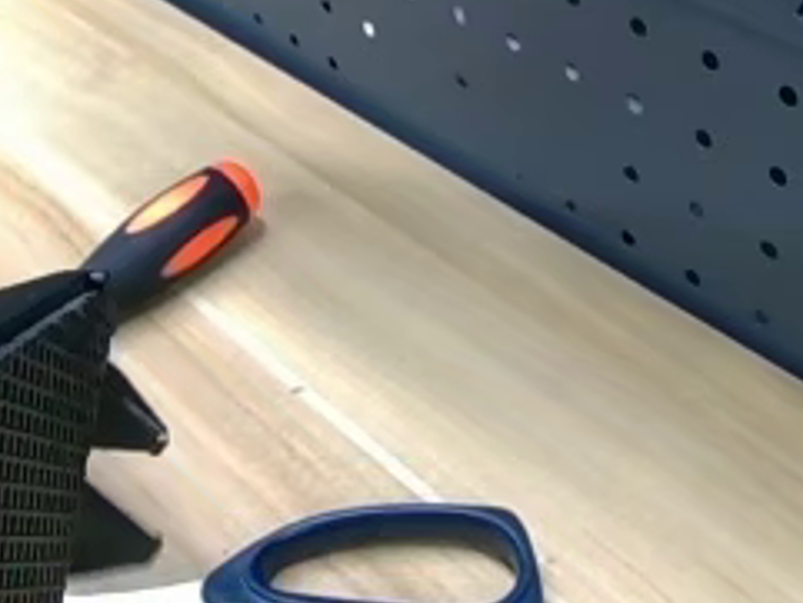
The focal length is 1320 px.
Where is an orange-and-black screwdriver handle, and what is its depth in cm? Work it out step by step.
Position in the image: (194, 221)
Opposite edges: (153, 201), (202, 268)
Size in the image = √((202 − 153)² + (268 − 201)²) = 83 px
True size ≈ 2.7 cm
Distance = focal length × true size / size in the image = 1320 × 2.7 / 83 = 42.9 cm
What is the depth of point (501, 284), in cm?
43.7
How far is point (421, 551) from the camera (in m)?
0.352
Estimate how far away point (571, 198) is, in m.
0.447
